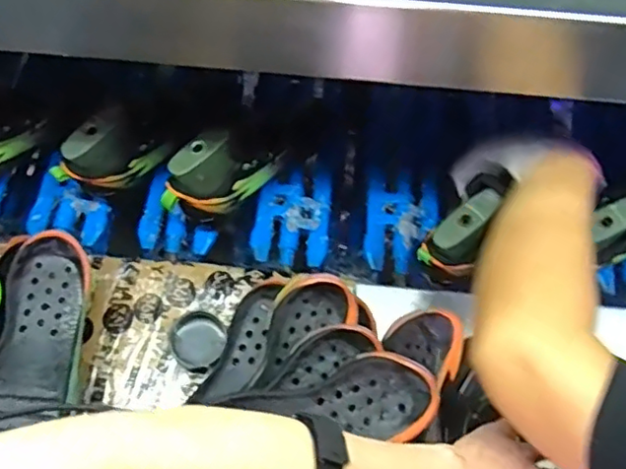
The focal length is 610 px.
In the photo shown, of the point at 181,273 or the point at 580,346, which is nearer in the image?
the point at 580,346

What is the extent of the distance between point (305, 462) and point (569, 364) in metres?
0.18

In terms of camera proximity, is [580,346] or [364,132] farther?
[364,132]

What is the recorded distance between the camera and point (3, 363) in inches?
23.38

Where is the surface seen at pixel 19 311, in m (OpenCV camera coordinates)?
(-0.292, 0.077, 0.607)

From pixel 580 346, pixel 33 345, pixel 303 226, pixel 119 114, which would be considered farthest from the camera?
pixel 303 226

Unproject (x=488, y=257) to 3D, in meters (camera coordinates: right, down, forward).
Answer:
(0.141, 0.019, 0.492)

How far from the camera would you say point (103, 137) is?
0.68 metres

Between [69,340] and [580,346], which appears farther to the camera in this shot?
[69,340]

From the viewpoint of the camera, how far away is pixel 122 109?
670 millimetres

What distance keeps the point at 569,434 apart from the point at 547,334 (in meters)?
0.06

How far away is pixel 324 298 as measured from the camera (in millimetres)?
625

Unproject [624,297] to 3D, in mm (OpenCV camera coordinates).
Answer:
(376, 76, 738)

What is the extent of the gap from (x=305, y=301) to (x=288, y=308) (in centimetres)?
2.3

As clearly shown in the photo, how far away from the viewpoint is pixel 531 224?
482 millimetres

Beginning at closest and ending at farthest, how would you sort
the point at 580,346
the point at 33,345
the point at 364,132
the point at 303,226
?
the point at 580,346 → the point at 33,345 → the point at 303,226 → the point at 364,132

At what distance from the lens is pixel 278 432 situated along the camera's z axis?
35.5 centimetres

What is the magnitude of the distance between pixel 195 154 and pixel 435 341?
32.7cm

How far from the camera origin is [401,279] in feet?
2.42

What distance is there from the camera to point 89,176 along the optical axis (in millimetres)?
714

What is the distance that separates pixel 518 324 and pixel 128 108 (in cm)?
47.0

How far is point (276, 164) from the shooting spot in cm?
74.1

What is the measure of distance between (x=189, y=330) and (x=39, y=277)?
0.16 m
